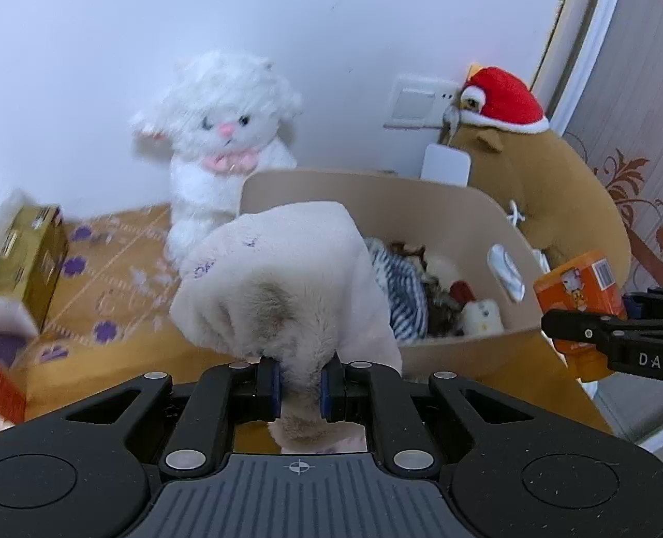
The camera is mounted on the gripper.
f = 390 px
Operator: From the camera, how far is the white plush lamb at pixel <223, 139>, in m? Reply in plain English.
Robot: The estimated depth of the white plush lamb at pixel <223, 139> from the camera is 0.337 metres.
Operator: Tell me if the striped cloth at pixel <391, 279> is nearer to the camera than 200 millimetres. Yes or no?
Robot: no
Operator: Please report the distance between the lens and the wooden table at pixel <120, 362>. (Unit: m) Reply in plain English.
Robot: The depth of the wooden table at pixel <120, 362> is 0.318 metres.
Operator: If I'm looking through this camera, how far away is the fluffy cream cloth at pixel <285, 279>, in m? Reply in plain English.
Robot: The distance from the camera to the fluffy cream cloth at pixel <285, 279> is 0.116 metres.
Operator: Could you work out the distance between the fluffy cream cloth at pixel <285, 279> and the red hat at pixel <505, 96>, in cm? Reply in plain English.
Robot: The distance separating the fluffy cream cloth at pixel <285, 279> and the red hat at pixel <505, 96> is roughly 57.6 centimetres.
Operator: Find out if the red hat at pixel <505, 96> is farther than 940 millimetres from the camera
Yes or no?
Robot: no
